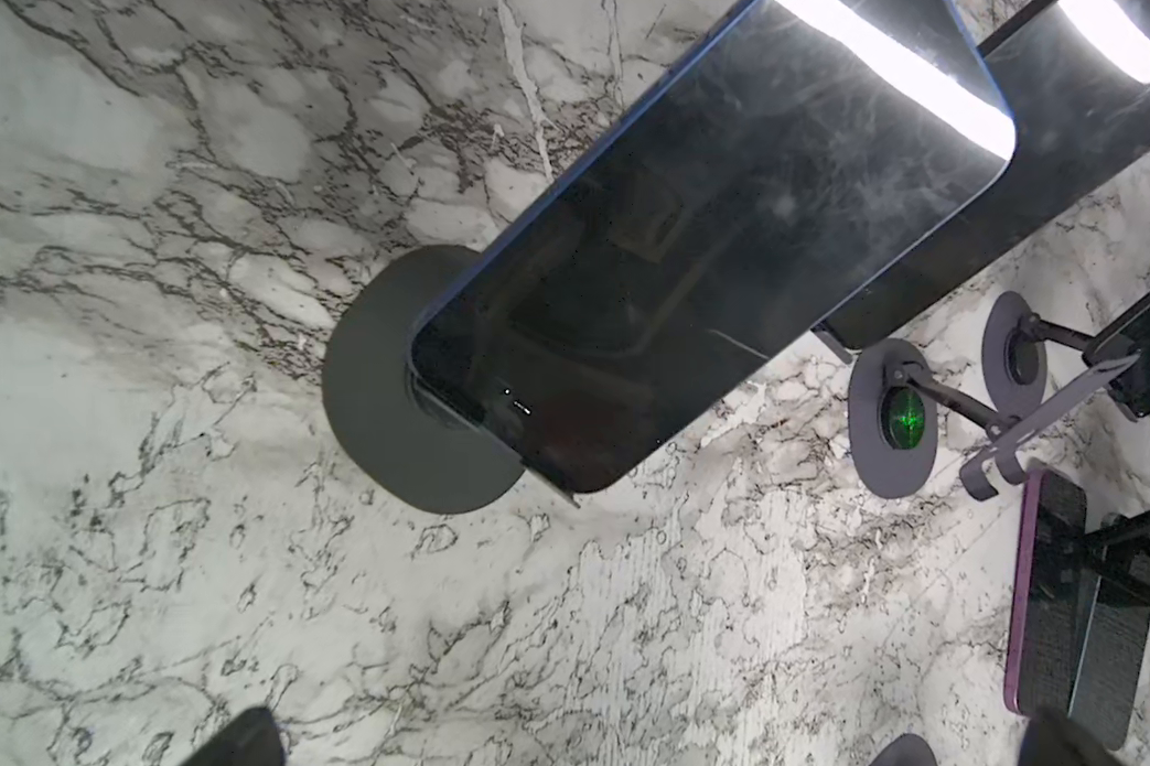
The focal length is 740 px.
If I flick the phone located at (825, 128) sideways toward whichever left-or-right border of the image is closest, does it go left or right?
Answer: right
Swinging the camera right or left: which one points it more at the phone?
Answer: right
